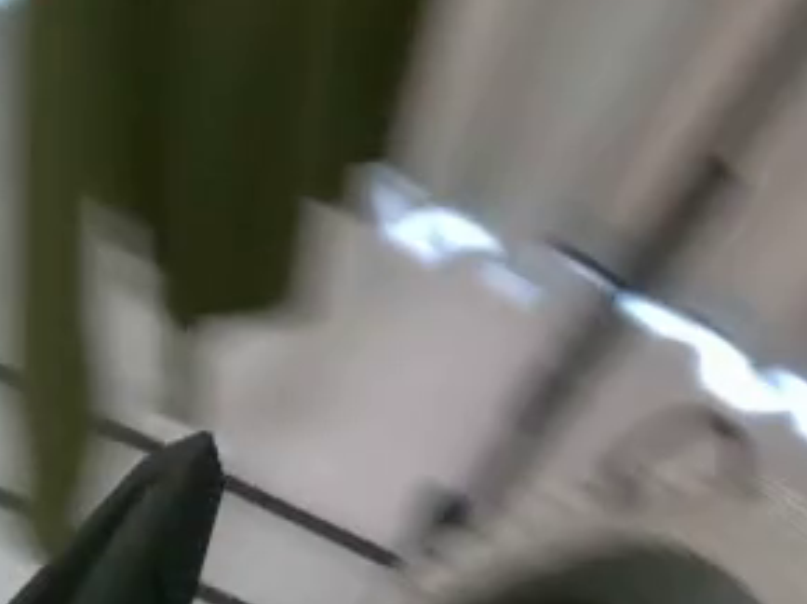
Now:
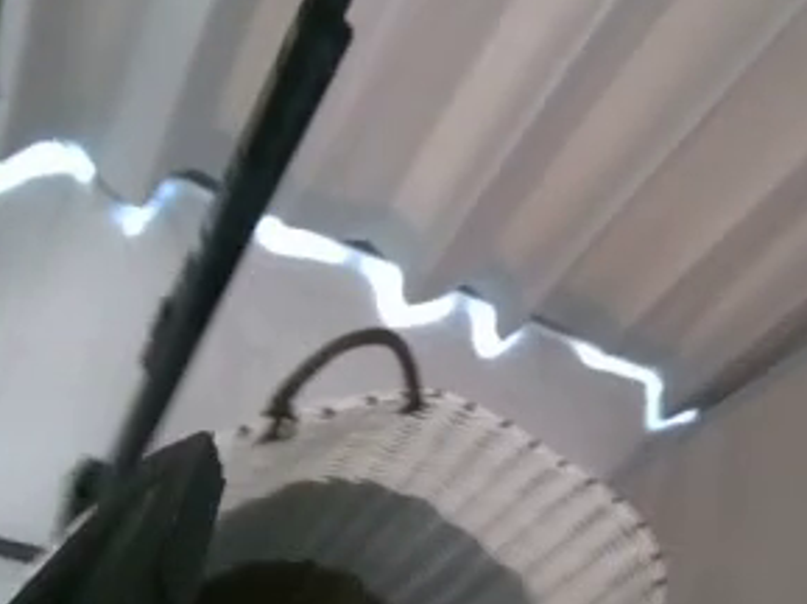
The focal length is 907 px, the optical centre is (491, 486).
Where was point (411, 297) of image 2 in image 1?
[752, 382]
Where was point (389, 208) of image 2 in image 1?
[740, 295]
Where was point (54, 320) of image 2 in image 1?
[438, 371]
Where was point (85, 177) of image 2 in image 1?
[479, 253]
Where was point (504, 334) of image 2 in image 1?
out of view
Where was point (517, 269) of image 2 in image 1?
out of view
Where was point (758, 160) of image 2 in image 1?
out of view
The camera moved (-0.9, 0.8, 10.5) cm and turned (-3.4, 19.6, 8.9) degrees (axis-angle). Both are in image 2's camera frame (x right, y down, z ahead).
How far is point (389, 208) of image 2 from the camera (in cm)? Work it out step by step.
Match in image 1: (740, 295)
Lens distortion: small
Corrected for the turn = (740, 295) rotated by (3.4, -19.6, -8.9) degrees = (390, 232)
Shift in y = 232 - 208 = 24 px
Pixels from centre = 232 - 486 = -254 px
Depth = (focal length · move down - pixels from centre · move ahead) / shift = (907 · 0.8 - (-254) · 10.5) / 24 = (725.6 - (-2667)) / 24 = 3392.6 / 24 = 141.4 cm
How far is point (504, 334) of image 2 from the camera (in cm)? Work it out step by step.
Match in image 1: out of view, so can't triangulate
Estimated depth ≈ 157.7 cm
